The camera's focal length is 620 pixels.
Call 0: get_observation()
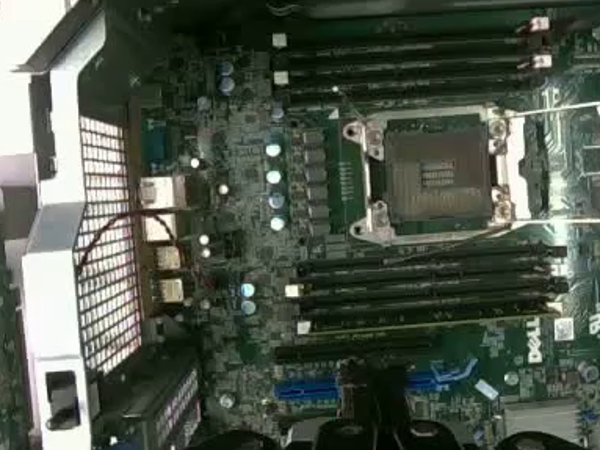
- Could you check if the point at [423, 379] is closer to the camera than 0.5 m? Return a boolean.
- True
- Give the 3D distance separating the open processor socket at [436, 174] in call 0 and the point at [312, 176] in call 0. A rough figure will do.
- Around 0.07 m.
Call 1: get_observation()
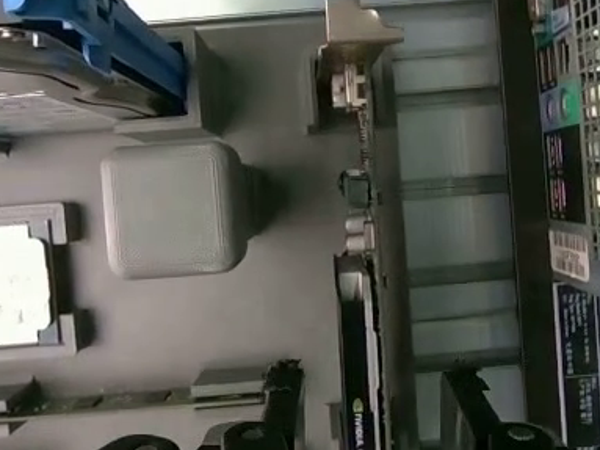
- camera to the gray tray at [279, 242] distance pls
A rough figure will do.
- Around 0.27 m.
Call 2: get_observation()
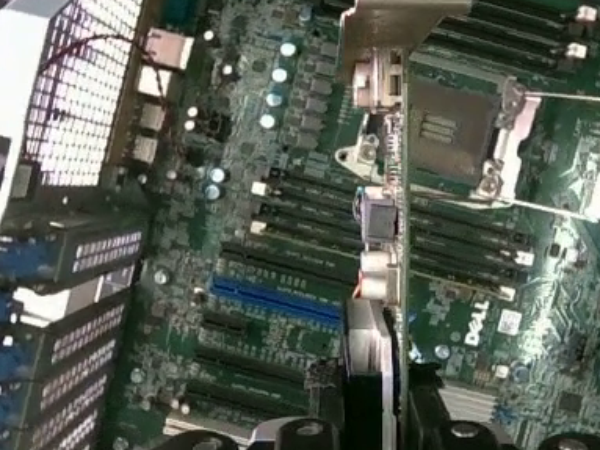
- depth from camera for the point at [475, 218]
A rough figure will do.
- Around 0.34 m.
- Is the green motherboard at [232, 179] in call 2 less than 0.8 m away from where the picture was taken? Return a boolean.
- True
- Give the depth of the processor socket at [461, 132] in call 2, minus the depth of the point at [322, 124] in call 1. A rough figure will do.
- 0.09 m.
